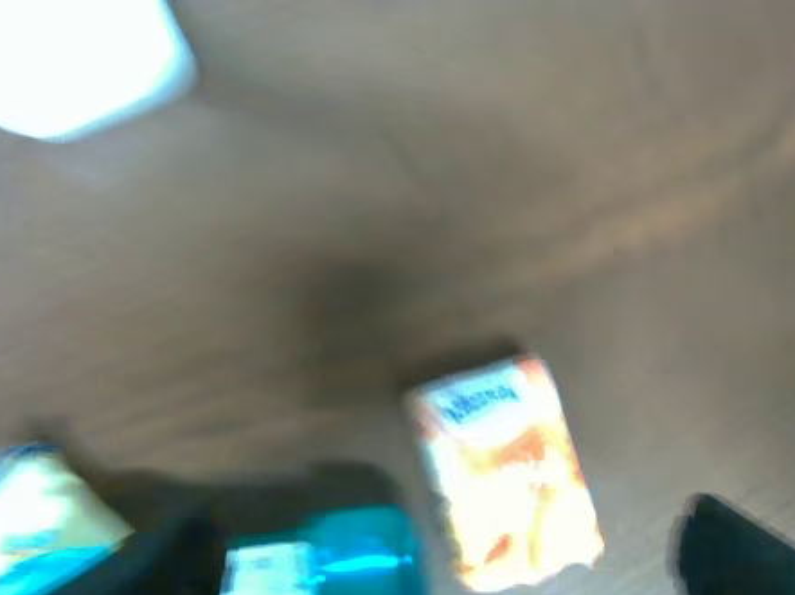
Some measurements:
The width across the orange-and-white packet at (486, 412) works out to 0.049 meters.
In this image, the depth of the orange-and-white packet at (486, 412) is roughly 0.213 meters.
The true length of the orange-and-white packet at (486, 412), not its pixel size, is 0.077 meters.
